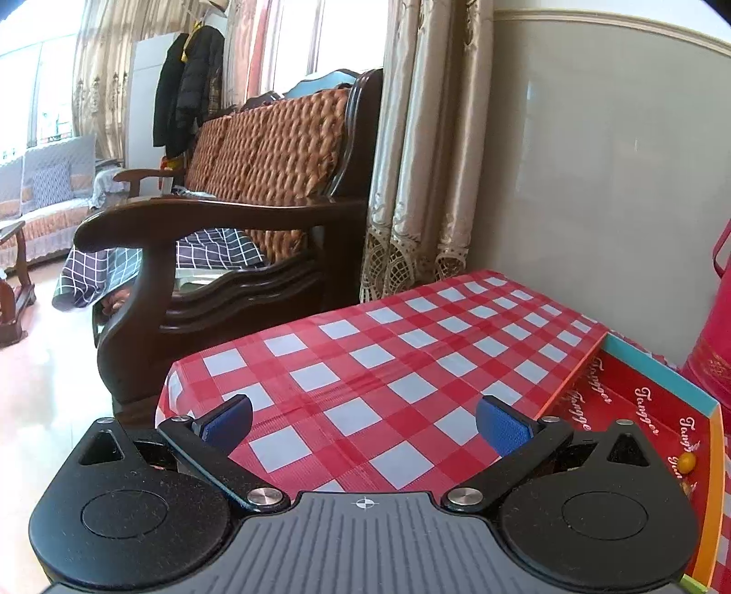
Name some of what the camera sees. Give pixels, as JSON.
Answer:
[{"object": "box", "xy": [658, 411]}]

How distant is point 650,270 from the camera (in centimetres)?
39.0

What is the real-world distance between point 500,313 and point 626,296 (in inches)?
9.43

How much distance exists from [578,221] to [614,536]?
0.570m

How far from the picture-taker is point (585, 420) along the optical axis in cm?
25.4

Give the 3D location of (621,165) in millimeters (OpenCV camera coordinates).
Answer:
(404, -238, 386)

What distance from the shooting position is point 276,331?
33.9cm

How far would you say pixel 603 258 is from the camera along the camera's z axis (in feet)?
1.488

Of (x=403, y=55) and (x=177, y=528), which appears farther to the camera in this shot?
(x=403, y=55)

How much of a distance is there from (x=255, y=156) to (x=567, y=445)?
1.157 metres

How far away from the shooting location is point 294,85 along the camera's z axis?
0.915 metres

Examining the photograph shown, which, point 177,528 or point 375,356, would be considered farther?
point 375,356

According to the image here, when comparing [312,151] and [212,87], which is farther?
[212,87]

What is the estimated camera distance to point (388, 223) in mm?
606

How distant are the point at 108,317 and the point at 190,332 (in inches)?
7.35

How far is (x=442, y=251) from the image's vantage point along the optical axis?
623 millimetres

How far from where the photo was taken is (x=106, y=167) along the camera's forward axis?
2.084m

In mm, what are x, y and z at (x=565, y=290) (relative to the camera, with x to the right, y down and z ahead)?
(348, -45, 521)
